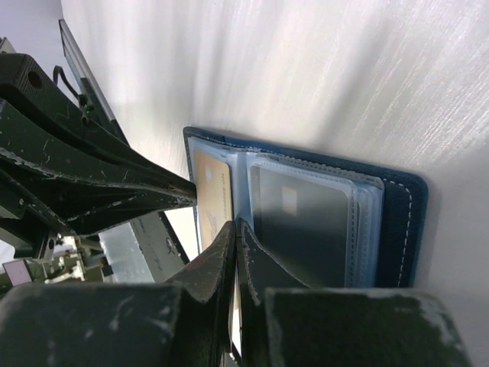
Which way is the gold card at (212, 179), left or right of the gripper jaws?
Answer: Left.
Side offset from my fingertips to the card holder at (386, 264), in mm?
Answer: 48 mm right.
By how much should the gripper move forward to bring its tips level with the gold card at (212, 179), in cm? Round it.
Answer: About 3 cm.
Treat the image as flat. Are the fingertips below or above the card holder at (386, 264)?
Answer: Above.
